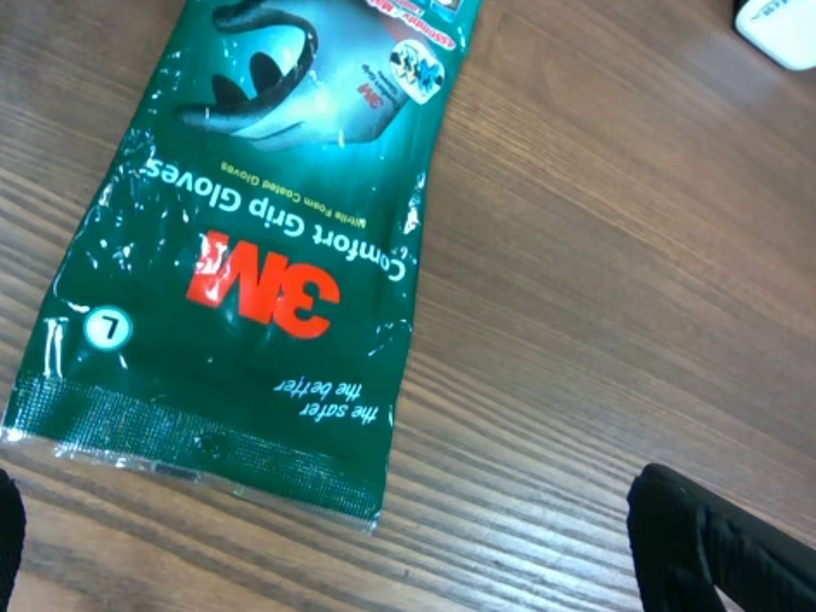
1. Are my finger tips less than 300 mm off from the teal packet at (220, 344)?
yes
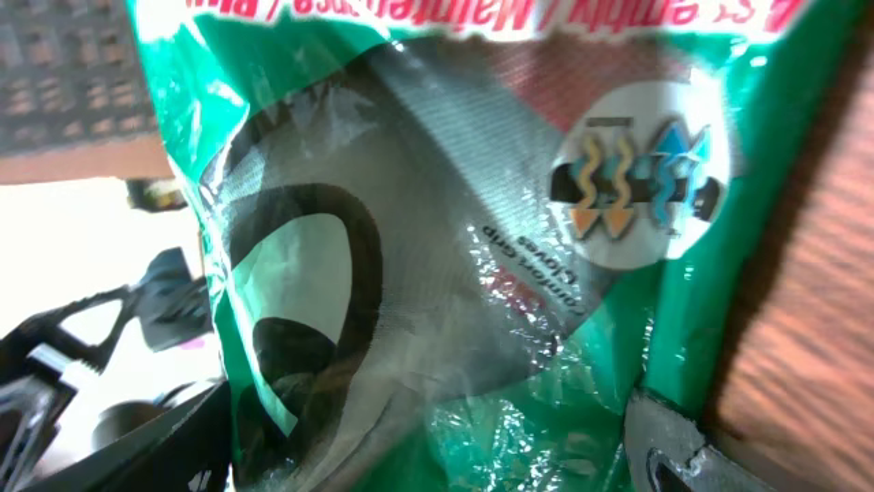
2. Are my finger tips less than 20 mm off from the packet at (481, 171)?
no
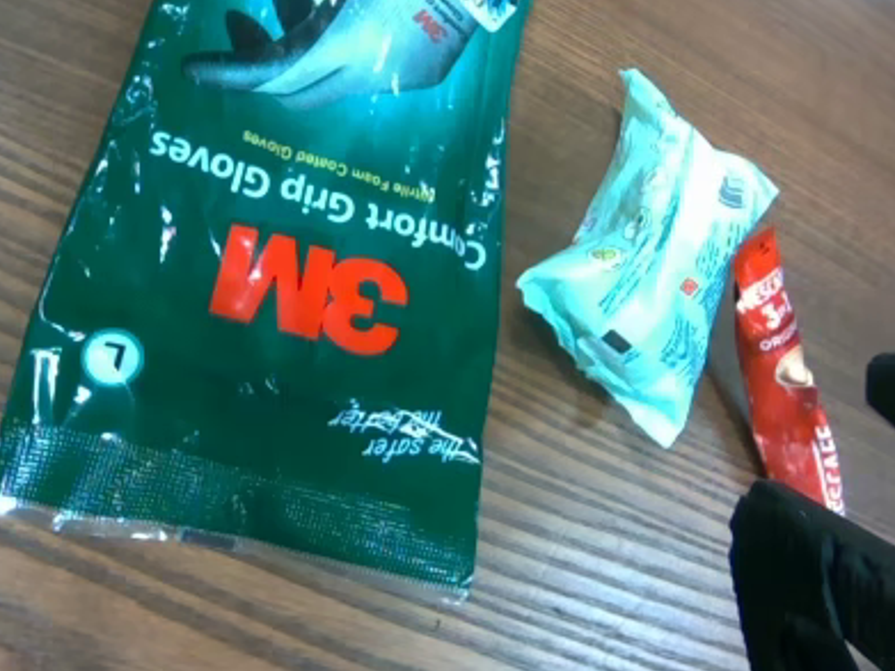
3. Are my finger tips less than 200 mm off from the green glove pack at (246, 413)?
yes
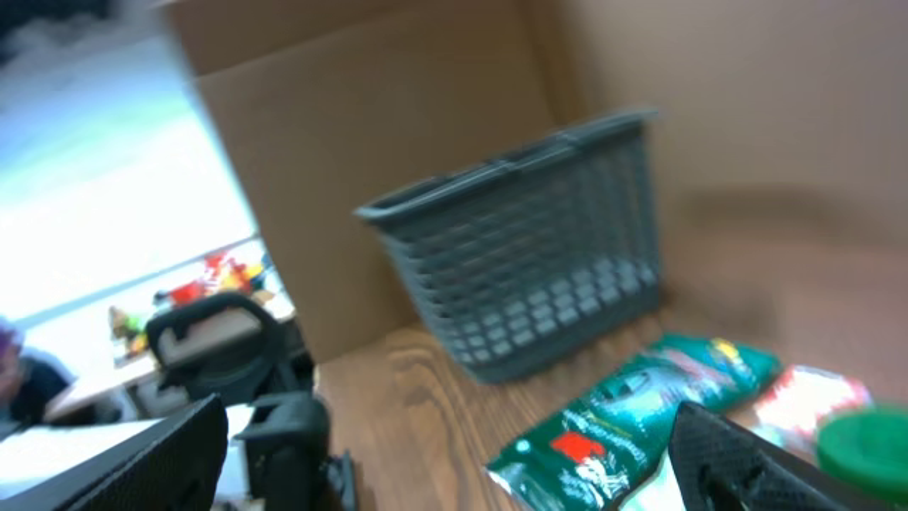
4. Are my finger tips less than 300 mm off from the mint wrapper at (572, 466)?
no
